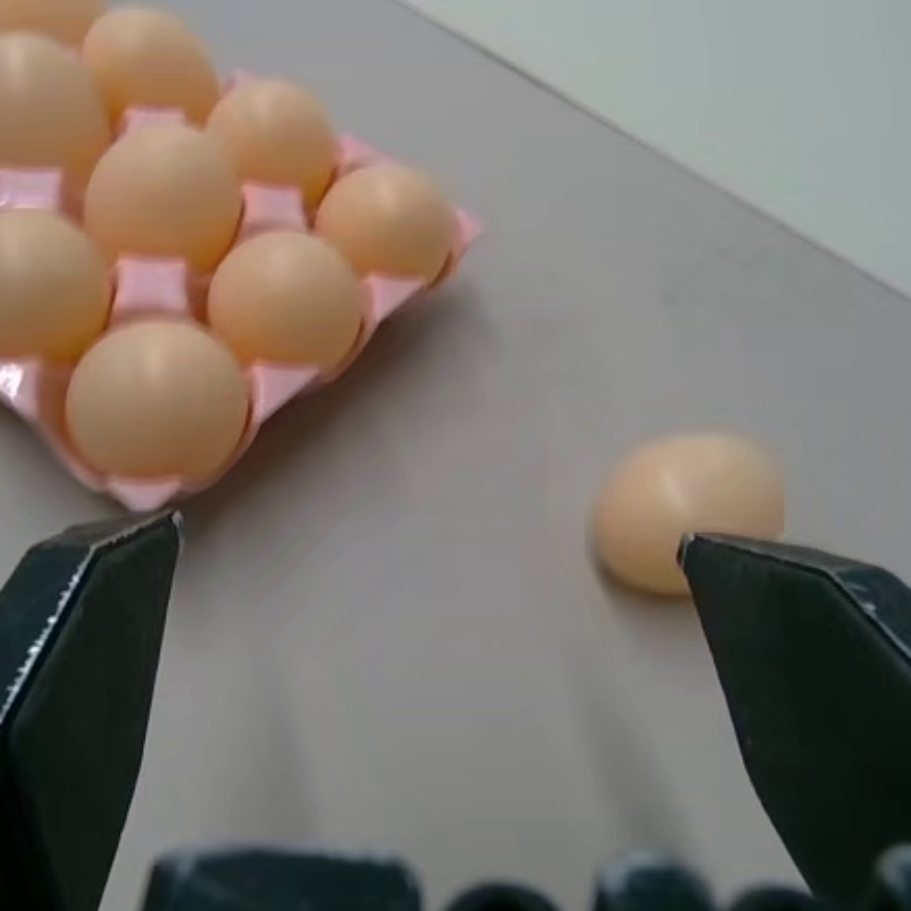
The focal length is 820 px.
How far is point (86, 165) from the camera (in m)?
0.23
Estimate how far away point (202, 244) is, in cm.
21.6
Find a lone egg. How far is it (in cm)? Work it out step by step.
Pixel: (687, 512)
Opposite edges: (599, 563), (768, 453)
Apparent size = sqrt((768 - 599)^2 + (563 - 453)^2) = 202 px
Real size: about 4.9 cm
Depth = focal length * real size / apparent size = 820 * 4.9 / 202 = 19.9 cm
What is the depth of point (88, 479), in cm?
18.7
